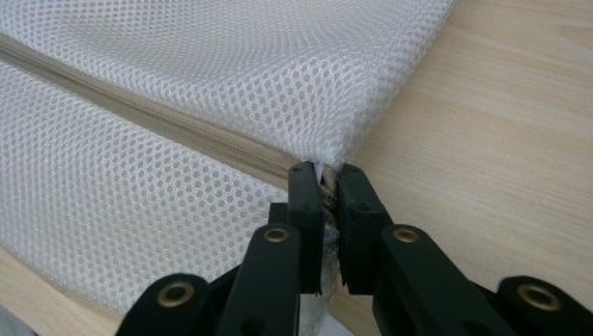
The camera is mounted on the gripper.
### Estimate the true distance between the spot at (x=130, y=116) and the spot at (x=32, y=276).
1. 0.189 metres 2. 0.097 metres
2.

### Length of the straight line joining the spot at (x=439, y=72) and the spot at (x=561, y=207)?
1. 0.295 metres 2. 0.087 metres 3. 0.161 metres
2.

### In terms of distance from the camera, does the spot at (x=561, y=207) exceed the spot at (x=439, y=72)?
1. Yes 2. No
2.

